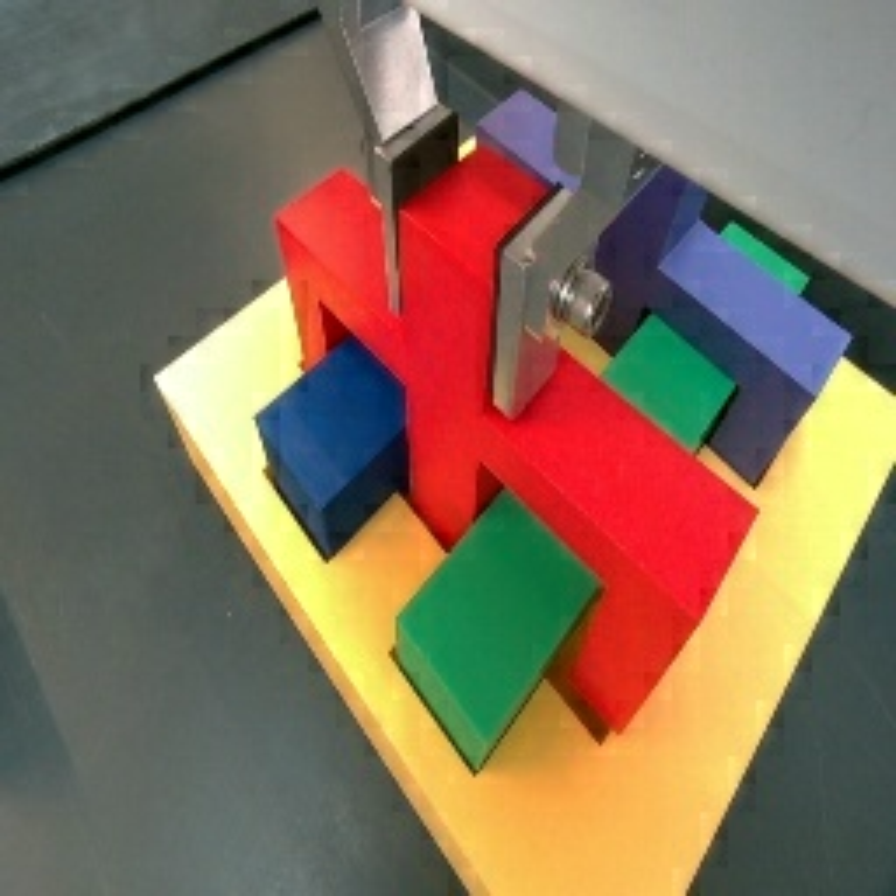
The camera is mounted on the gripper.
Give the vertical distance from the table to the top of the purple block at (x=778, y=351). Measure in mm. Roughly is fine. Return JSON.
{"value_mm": 97}

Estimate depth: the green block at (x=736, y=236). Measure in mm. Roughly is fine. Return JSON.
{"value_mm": 238}

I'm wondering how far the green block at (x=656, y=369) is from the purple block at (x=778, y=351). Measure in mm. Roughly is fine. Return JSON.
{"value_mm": 40}

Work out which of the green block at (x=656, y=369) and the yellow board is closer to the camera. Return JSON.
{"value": "yellow board"}

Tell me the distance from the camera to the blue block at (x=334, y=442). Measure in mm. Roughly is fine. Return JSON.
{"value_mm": 182}

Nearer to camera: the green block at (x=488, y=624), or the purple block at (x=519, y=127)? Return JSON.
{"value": "green block"}

